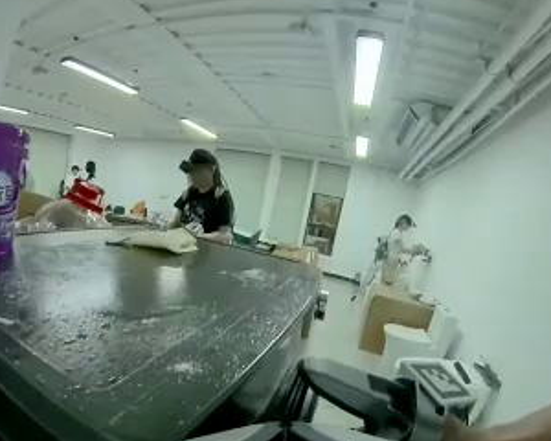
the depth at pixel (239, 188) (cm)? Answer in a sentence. It's roughly 498.4 cm from the lens.
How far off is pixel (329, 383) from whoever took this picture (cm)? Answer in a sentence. That's 21.0 cm.
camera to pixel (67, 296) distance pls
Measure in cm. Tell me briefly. Maybe 22.2 cm.
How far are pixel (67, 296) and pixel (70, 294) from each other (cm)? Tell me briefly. approx 0.6 cm
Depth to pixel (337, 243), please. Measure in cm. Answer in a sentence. I'd say 465.4 cm.
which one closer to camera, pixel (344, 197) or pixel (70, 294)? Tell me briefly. Pixel (70, 294), by the look of it.
